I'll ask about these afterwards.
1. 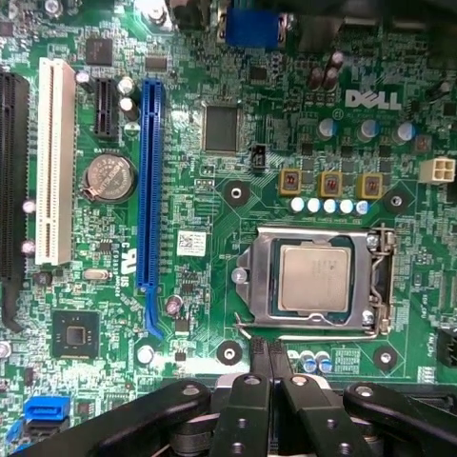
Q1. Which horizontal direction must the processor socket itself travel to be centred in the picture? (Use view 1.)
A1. left

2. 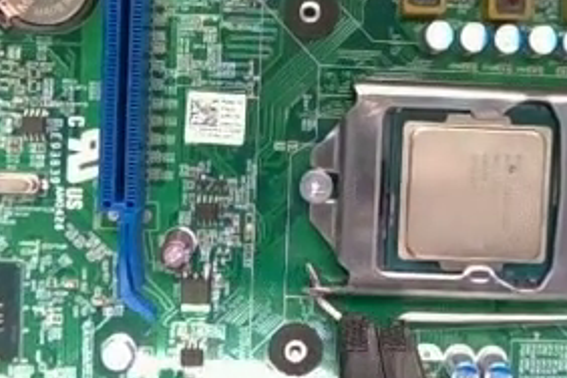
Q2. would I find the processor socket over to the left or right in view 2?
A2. right

